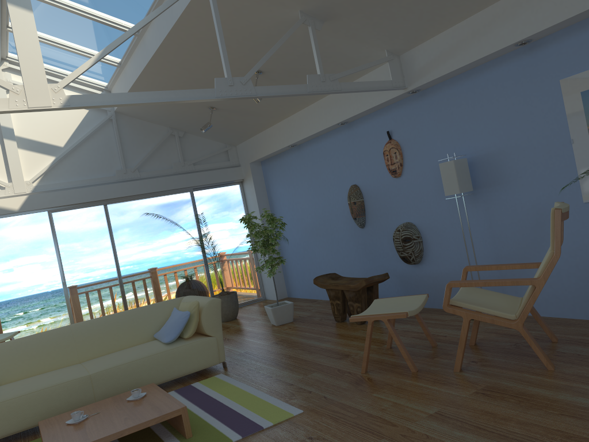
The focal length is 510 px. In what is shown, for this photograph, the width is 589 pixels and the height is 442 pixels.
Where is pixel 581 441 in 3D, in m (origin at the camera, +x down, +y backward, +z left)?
(0.98, -2.28, -1.28)

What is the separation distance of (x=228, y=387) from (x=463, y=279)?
2017 mm

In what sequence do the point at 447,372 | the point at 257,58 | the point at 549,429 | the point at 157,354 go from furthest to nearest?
the point at 257,58 → the point at 157,354 → the point at 447,372 → the point at 549,429

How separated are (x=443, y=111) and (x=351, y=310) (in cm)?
220

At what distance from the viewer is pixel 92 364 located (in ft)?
14.1

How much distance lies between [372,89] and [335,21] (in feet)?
2.23

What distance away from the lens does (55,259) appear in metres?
12.8

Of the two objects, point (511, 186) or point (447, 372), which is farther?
point (511, 186)

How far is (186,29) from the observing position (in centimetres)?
490

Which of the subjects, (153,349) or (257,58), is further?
(257,58)

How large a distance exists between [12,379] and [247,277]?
429cm

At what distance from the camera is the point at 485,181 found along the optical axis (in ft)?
14.9

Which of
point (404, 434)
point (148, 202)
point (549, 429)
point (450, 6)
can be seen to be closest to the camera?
point (549, 429)

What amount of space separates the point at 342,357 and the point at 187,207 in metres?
4.32

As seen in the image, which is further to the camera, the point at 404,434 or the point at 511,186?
the point at 511,186

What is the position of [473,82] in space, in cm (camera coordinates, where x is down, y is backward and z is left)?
(-122, -448, -157)

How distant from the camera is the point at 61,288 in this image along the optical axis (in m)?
12.8

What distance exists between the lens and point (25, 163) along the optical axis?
22.3 feet

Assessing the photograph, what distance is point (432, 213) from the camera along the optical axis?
16.9 feet

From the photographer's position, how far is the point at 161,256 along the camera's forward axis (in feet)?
24.8

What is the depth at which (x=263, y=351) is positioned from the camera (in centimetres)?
502

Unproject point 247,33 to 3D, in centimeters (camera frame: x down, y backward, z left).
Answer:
(-178, -483, 44)

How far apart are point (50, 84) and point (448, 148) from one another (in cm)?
342
